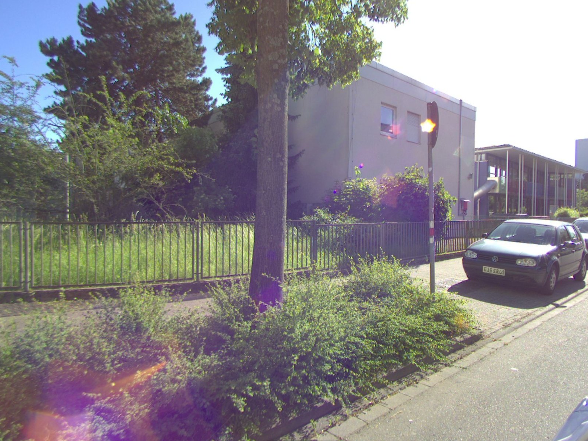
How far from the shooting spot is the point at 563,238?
751 centimetres

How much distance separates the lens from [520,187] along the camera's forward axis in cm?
3442

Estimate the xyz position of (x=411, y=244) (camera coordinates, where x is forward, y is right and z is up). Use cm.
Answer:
(1100, 359, -71)

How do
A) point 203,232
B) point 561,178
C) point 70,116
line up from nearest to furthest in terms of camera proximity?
1. point 203,232
2. point 70,116
3. point 561,178

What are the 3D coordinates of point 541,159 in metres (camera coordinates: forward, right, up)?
(38.10, 26.40, 6.23)

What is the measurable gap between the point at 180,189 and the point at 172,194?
0.30 meters

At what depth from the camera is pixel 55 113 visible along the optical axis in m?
8.74

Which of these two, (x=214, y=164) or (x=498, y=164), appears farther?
(x=498, y=164)

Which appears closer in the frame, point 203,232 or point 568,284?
point 203,232

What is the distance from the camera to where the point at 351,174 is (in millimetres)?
16080

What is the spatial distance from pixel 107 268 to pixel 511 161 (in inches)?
1590

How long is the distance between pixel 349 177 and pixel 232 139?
17.2 ft

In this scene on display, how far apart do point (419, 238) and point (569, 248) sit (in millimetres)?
4456

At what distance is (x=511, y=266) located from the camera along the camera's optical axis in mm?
7033

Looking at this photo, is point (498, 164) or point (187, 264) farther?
point (498, 164)

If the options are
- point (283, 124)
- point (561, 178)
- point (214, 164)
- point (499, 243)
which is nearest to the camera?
point (283, 124)

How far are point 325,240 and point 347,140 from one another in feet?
24.0

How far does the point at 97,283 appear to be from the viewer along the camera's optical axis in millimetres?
6073

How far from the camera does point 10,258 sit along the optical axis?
6360 millimetres

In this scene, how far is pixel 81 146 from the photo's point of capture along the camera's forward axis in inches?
350

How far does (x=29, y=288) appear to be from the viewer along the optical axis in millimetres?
6057

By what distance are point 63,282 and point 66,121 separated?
12.4ft

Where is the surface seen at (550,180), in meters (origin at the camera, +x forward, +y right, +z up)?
(47.15, 33.86, 5.11)
